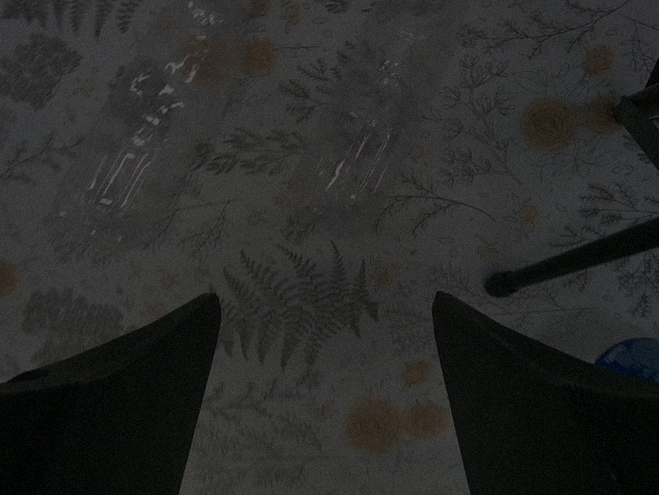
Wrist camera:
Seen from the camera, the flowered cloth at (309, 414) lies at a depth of 32.4cm.
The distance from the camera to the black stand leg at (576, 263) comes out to 21.9cm.
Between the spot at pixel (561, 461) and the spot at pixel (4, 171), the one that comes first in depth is the spot at pixel (561, 461).
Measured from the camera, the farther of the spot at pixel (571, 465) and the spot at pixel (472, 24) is the spot at pixel (472, 24).
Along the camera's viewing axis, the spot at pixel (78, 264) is 33.1cm out.
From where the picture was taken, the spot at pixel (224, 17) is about 30.6cm away.
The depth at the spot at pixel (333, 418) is 32.3cm.
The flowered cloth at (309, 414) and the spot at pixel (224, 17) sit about 31.6cm from each other.
